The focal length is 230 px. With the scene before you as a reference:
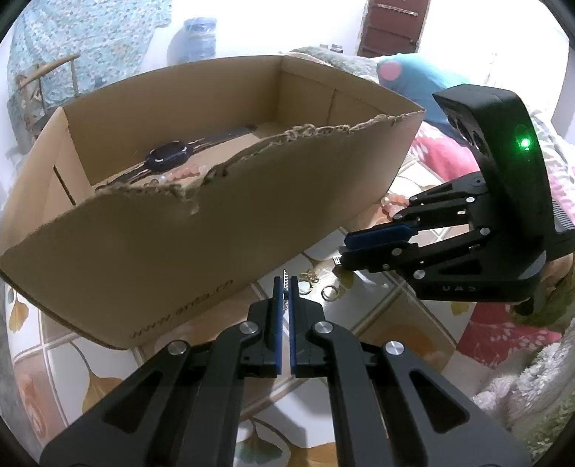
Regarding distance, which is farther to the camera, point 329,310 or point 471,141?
point 329,310

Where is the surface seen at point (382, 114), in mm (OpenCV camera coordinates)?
(101, -127, 204)

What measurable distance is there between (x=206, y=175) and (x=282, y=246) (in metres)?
0.09

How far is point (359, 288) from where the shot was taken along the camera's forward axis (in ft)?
0.56

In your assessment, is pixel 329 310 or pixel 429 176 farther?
pixel 429 176

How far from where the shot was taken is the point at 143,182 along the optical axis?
0.21 metres

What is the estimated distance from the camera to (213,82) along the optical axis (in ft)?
0.75

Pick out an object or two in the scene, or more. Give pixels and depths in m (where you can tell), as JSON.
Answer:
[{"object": "dark watch", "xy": [169, 154], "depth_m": 0.224}, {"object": "cardboard box", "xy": [246, 222], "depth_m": 0.100}, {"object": "blue water jug", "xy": [195, 40]}, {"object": "blue plush", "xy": [413, 77], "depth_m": 0.384}]

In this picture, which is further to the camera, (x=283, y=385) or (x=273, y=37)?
(x=273, y=37)

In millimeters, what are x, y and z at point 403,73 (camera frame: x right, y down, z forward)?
(282, -383, 395)

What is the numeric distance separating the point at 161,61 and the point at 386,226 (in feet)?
6.27

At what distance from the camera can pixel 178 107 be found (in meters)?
0.22

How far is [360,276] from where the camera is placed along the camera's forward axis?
0.18 metres

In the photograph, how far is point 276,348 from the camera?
7.4 cm

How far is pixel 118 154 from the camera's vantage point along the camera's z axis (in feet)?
0.67

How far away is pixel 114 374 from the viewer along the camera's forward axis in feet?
0.32

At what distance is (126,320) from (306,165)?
118 mm

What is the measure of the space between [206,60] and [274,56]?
10.0 cm
